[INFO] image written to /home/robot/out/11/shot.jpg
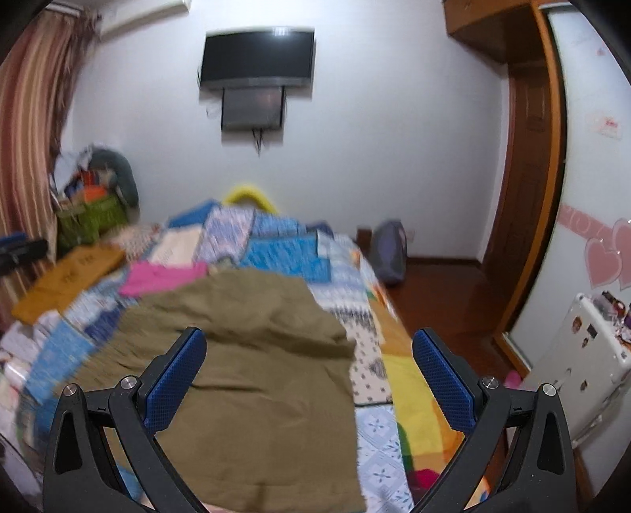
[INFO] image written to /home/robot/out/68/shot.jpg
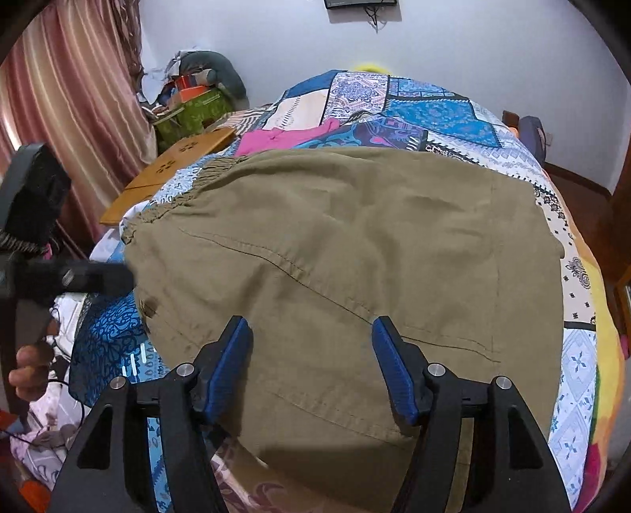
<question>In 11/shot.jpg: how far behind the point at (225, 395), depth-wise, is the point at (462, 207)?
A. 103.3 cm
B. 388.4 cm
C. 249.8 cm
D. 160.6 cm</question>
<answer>D</answer>
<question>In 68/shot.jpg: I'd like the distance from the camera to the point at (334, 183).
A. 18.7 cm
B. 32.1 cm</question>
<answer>A</answer>
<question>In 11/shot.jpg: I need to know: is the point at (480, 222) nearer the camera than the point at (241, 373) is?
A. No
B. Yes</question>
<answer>A</answer>
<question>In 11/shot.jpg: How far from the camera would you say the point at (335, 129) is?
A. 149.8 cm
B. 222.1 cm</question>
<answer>A</answer>
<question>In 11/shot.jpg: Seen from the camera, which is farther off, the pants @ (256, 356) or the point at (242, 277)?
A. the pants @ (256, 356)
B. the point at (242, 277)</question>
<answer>B</answer>
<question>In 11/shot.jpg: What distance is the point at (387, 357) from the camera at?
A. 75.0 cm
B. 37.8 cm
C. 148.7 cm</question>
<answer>B</answer>
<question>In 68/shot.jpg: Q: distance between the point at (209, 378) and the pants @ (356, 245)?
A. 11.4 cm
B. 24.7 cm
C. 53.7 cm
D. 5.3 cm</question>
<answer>A</answer>
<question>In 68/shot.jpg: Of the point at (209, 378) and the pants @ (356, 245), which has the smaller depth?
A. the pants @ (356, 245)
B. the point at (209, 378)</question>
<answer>B</answer>
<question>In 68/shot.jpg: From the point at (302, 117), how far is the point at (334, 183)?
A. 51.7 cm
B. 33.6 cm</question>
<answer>A</answer>
